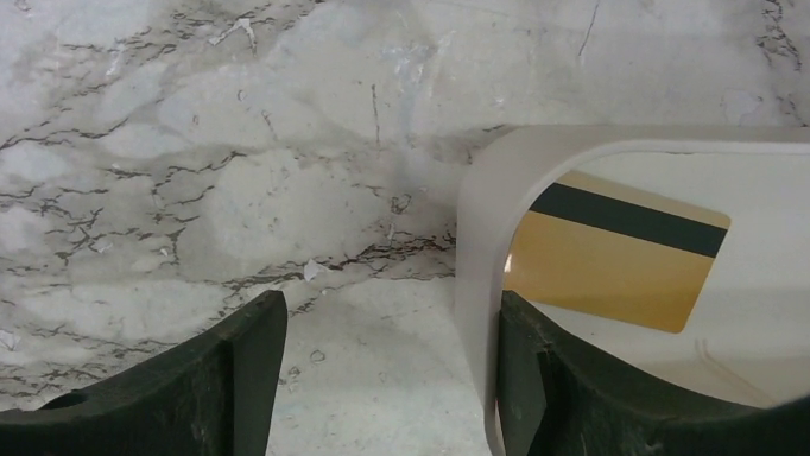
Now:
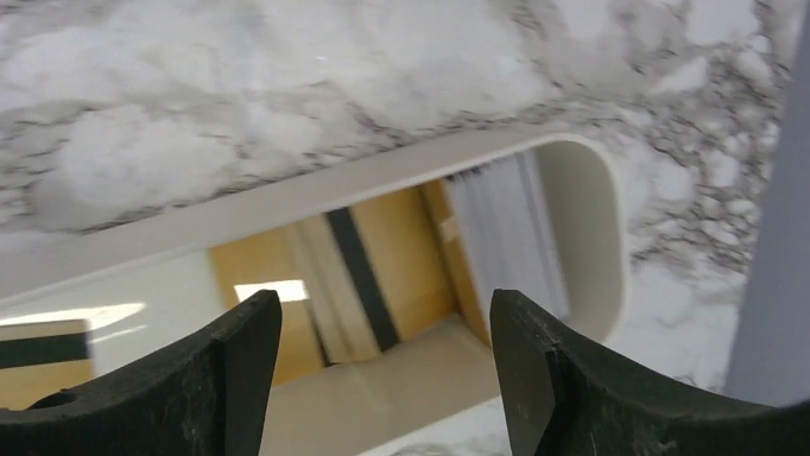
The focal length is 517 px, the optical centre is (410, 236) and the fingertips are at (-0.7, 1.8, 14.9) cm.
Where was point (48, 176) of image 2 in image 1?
[193, 224]
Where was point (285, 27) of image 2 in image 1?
[460, 60]
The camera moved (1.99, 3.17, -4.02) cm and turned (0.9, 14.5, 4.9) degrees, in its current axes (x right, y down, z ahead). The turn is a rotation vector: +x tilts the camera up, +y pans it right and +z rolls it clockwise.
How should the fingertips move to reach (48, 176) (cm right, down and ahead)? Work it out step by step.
Same point in image 1: (193, 224)
Lens distortion: small
Corrected for the turn = (193, 224) rotated by (-0.9, -14.5, -4.9) degrees = (17, 259)
Parallax in y = 259 - 176 = 83 px
Pixels from centre = 259 - 236 = 23 px
Depth = (focal length · move down - pixels from centre · move ahead) / parallax = (517 · 3.17 - 23 · (-4.02)) / 83 = (1638.89 - (-92.46)) / 83 = 1731.35 / 83 = 20.9 cm
Right of the camera ≈ -14.9 cm
Down from the camera ≈ -2.5 cm
Offset = (right, down, depth) - fingertips = (-14.9, -2.5, 20.9) - (-0.7, 1.8, 14.9) = (-14.2, -4.3, 6.0) cm
Would the fingertips close on that exact spot? no
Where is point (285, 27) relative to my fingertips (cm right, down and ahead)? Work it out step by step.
Same point in image 1: (460, 60)
Lens distortion: small
Corrected for the turn = (460, 60) rotated by (-0.9, -14.5, -4.9) degrees = (313, 69)
Parallax in y = 69 - 27 = 42 px
Pixels from centre = 69 - 236 = -167 px
Depth = (focal length · move down - pixels from centre · move ahead) / parallax = (517 · 3.17 - (-167) · (-4.02)) / 42 = (1638.89 - 671.34) / 42 = 967.55 / 42 = 23.0 cm
Right of the camera = (x - centre x) · depth / focal length = (285 - 410) · 23.0 / 517 = -5.6 cm
Down from the camera = (y - centre y) · depth / focal length = (27 - 236) · 23.0 / 517 = -9.3 cm
Offset = (right, down, depth) - fingertips = (-5.6, -9.3, 23.0) - (-0.7, 1.8, 14.9) = (-4.9, -11.1, 8.1) cm
Would the fingertips close on that exact spot? no
